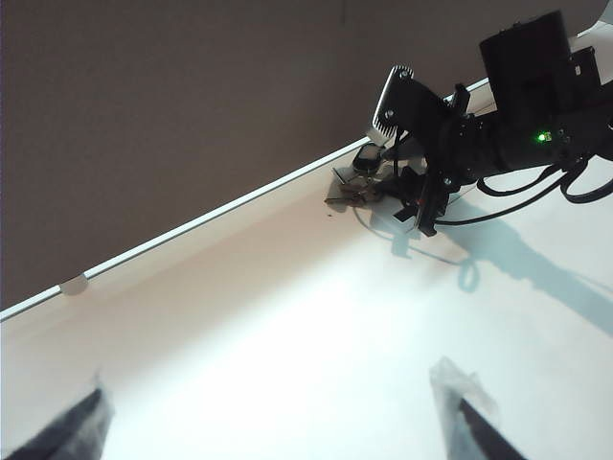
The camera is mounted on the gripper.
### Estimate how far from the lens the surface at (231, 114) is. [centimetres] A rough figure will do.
Looks like 41 centimetres.

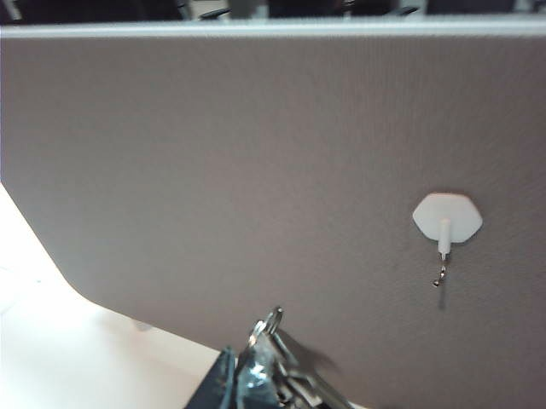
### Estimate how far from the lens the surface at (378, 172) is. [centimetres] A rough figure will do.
Looks like 20 centimetres.

